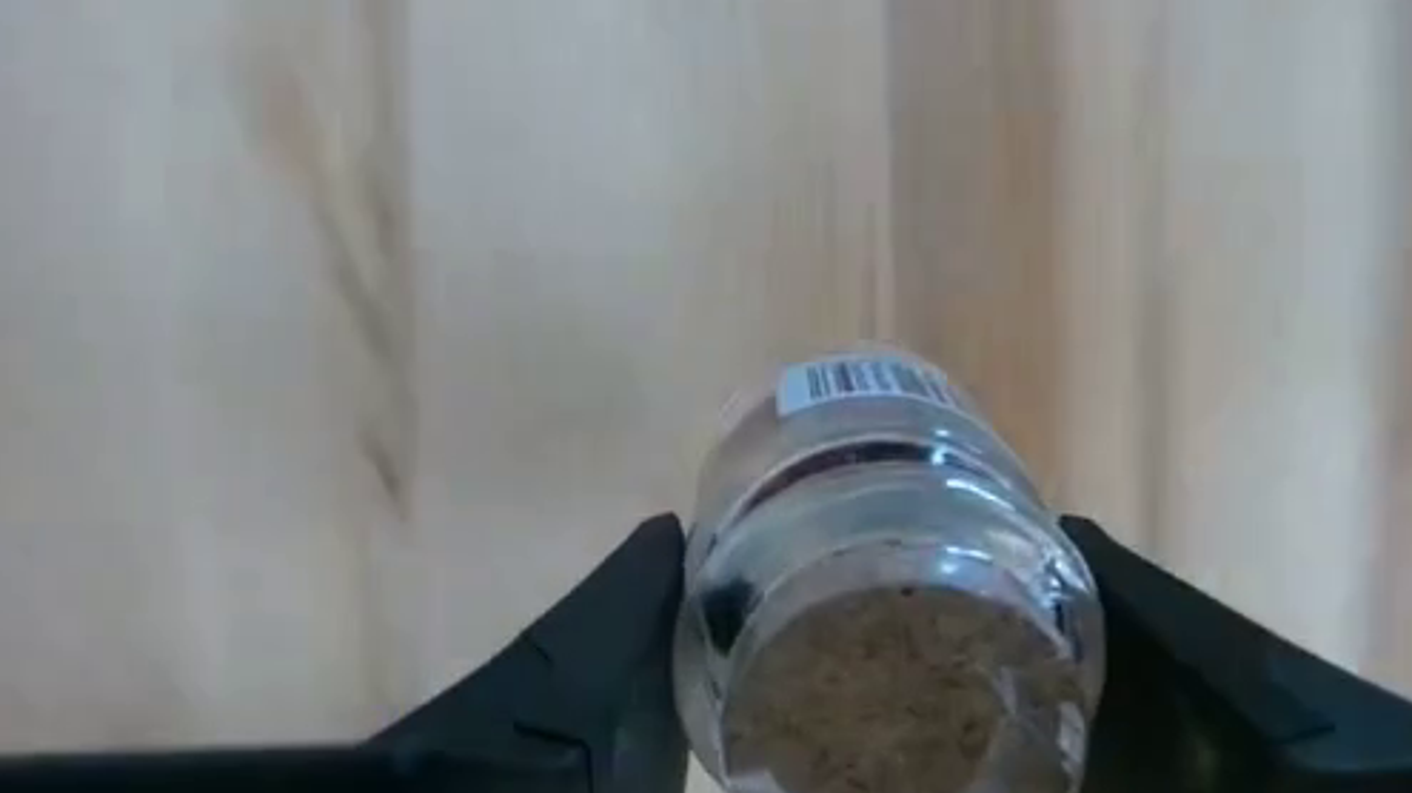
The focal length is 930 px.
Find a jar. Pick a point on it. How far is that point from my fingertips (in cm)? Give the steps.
Where the fingertips would meet: at (871, 559), depth ≈ 10.9 cm
Jar: at (885, 631), depth ≈ 7.2 cm
Ahead = object depth − fingertip depth = 7.2 − 10.9 = -3.7 cm
Right of the fingertips ≈ -0.3 cm
Down from the fingertips ≈ -0.1 cm
Straight-line distance = √(ahead² + right² + down²) = √((-3.7)² + (-0.3)² + (-0.1)²) = 3.7 cm
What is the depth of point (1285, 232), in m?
0.158
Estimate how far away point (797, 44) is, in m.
0.150
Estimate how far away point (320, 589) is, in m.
0.161
